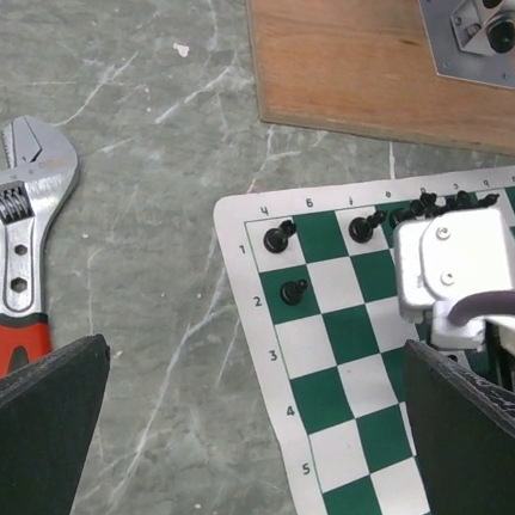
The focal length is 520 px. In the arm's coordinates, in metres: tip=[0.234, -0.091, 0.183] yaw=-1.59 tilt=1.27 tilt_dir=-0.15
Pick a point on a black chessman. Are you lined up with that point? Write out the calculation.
Black chessman: at (366, 224)
Going straight down, the gripper lands at: (147, 415)
Offset right in the picture ≈ 0.142 m
Offset up in the picture ≈ 0.144 m
Picture right, in the arm's axes = (cos(yaw), sin(yaw)) = (cos(-1.59), sin(-1.59)) = (-0.019, -1.000)
Picture up, in the arm's axes = (-sin(yaw), cos(yaw)) = (1.000, -0.019)
Move = offset right · picture right + offset up · picture up = 0.142 · (-0.019, -1.000) + 0.144 · (1.000, -0.019) = (0.141, -0.145) m
Goal = tip + move = (0.234, -0.091) + (0.141, -0.145) = (0.375, -0.236) m
Length of the move = √(0.141² + (-0.145)²) = 0.202 m
Lined up (within 0.02 m)? 0.202 ≥ 0.02, so no
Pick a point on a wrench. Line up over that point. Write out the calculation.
Wrench: at (17, 196)
Going straight down, the gripper lands at: (147, 415)
Offset right in the picture ≈ -0.088 m
Offset up in the picture ≈ 0.115 m
Picture right, in the arm's axes = (cos(yaw), sin(yaw)) = (cos(-1.59), sin(-1.59)) = (-0.019, -1.000)
Picture up, in the arm's axes = (-sin(yaw), cos(yaw)) = (1.000, -0.019)
Move = offset right · picture right + offset up · picture up = -0.088 · (-0.019, -1.000) + 0.115 · (1.000, -0.019) = (0.117, 0.086) m
Goal = tip + move = (0.234, -0.091) + (0.117, 0.086) = (0.351, -0.005) m
Length of the move = √(0.117² + 0.086²) = 0.145 m
Lined up already (within 0.02 m)? 0.145 ≥ 0.02, so no
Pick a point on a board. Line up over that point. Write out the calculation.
Board: at (326, 343)
Going straight down, the gripper lands at: (147, 415)
Offset right in the picture ≈ 0.115 m
Offset up in the picture ≈ 0.053 m
Picture right, in the arm's axes = (cos(yaw), sin(yaw)) = (cos(-1.59), sin(-1.59)) = (-0.019, -1.000)
Picture up, in the arm's axes = (-sin(yaw), cos(yaw)) = (1.000, -0.019)
Move = offset right · picture right + offset up · picture up = 0.115 · (-0.019, -1.000) + 0.053 · (1.000, -0.019) = (0.051, -0.116) m
Goal = tip + move = (0.234, -0.091) + (0.051, -0.116) = (0.285, -0.207) m
Length of the move = √(0.051² + (-0.116)²) = 0.127 m
Lined up already (within 0.02 m)? 0.127 ≥ 0.02, so no
